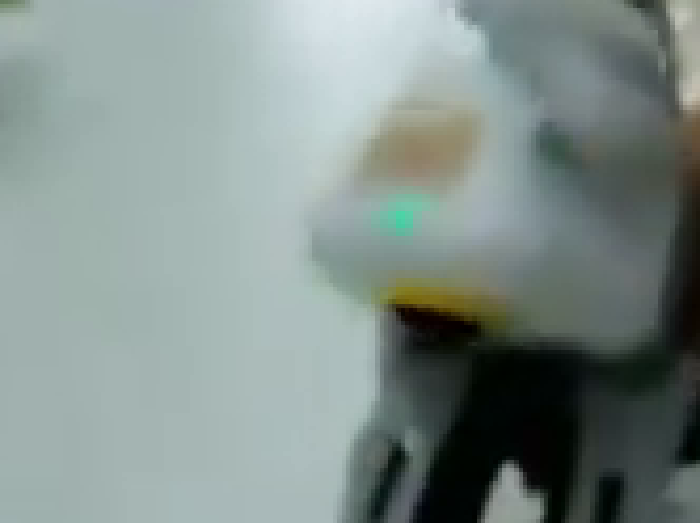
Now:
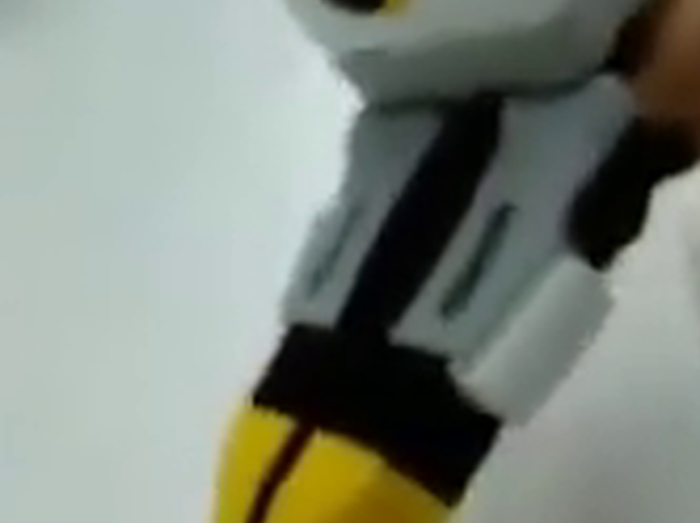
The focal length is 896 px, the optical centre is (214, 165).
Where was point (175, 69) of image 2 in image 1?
[173, 187]
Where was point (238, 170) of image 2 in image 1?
[255, 297]
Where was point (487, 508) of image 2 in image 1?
out of view
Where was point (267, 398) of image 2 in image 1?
out of view
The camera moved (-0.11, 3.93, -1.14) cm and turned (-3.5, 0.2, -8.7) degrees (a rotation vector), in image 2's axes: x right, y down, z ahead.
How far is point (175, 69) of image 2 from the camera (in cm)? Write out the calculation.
Same point in image 1: (173, 187)
Lens distortion: small
Without the rotation = (173, 187) rotated by (3.5, -0.2, 8.7) degrees = (171, 126)
Disparity in y = 126 - 69 = 57 px
Pixels from centre = 126 - 165 = -39 px
Depth = (focal length * move down - pixels from centre * move ahead) / disparity = (896 * 3.93 - (-39) * (-1.14)) / 57 = (3521.28 - 44.46) / 57 = 3476.82 / 57 = 61.0 cm
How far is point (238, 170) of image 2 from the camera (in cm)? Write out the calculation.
Same point in image 1: (255, 297)
Lens distortion: small
Without the rotation = (255, 297) rotated by (3.5, -0.2, 8.7) degrees = (235, 246)
Disparity in y = 246 - 170 = 76 px
Pixels from centre = 246 - 165 = 81 px
Depth = (focal length * move down - pixels from centre * move ahead) / disparity = (896 * 3.93 - 81 * (-1.14)) / 76 = (3521.28 - (-92.34)) / 76 = 3613.62 / 76 = 47.5 cm
